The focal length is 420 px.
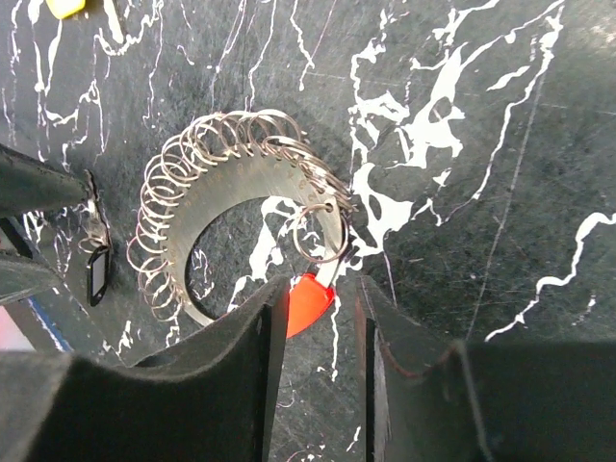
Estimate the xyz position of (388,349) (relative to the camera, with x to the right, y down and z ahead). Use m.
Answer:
(0.015, 0.023, 0.078)

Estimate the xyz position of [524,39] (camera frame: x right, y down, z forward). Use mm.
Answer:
(63, -56, 117)

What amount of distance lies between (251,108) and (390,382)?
5.70 inches

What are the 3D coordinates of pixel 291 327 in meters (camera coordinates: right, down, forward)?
(-0.008, 0.046, 0.199)

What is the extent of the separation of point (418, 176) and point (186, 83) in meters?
0.126

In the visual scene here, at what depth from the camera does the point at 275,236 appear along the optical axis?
195mm

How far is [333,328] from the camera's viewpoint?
0.617ft

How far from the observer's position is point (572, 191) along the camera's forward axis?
4.64 inches

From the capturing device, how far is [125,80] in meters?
0.235

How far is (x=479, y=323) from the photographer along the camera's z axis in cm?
14.6

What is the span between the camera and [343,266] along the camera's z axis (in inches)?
6.94

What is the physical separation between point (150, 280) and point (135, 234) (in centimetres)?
3.0

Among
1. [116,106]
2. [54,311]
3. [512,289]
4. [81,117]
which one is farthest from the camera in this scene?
[54,311]

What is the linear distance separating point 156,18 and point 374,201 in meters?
0.143

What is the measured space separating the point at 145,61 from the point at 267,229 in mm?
110

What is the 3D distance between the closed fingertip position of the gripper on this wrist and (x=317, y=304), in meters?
0.039

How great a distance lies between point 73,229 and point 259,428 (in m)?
0.268

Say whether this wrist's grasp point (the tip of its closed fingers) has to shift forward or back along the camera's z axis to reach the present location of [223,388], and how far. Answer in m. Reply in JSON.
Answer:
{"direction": "back", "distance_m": 0.075}

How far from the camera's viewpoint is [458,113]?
0.435 feet

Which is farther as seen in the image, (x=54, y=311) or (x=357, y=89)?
(x=54, y=311)

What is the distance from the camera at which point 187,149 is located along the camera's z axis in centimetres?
21.7

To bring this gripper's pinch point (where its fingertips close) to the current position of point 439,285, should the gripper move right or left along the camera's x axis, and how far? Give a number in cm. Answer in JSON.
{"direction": "right", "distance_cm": 4.5}

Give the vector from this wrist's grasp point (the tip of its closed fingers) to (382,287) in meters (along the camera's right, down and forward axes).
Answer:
(0.026, 0.004, 0.018)

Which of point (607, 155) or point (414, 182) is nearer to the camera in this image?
point (607, 155)

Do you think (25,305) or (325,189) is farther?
(25,305)

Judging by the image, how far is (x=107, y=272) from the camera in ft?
0.978

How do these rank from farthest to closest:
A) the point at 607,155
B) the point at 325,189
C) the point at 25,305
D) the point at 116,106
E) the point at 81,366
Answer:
1. the point at 25,305
2. the point at 116,106
3. the point at 325,189
4. the point at 607,155
5. the point at 81,366
